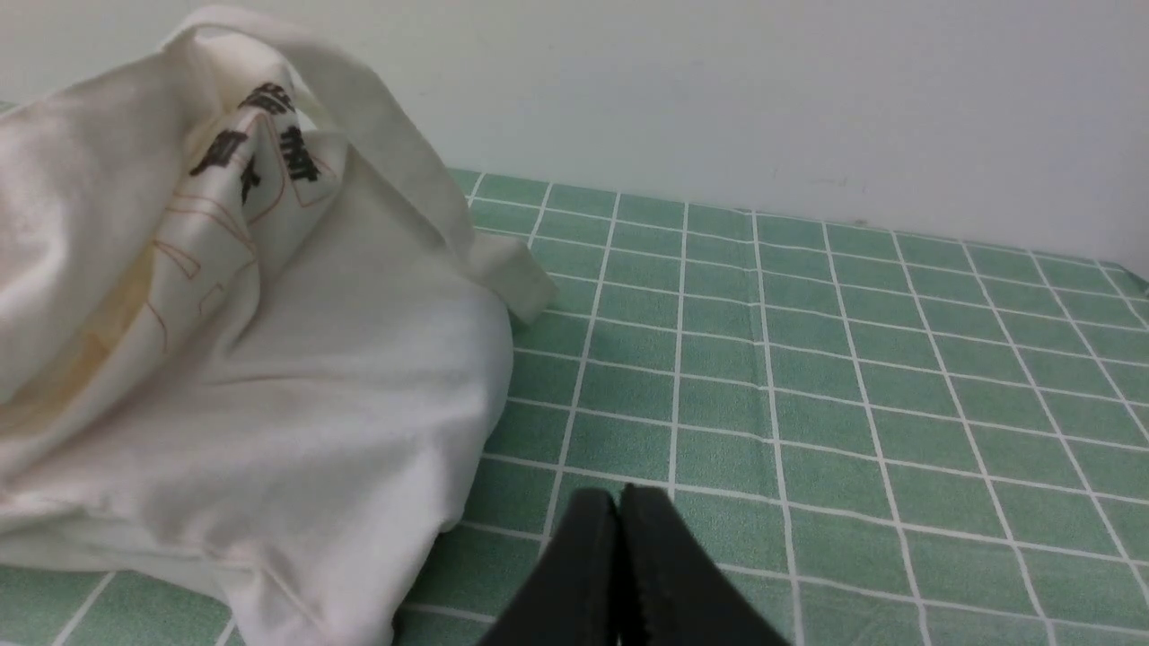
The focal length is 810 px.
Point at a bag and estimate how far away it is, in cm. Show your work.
Position in the image: (270, 378)
Edges: (154, 576), (329, 47)
Size in pixels = √((329 - 154)² + (576 - 47)²) = 557 px
True size ≈ 18.4 cm
Depth = focal length × true size / size in pixels = 810 × 18.4 / 557 = 26.8 cm
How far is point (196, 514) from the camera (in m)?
0.248
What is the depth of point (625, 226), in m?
0.521
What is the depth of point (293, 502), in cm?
25.8
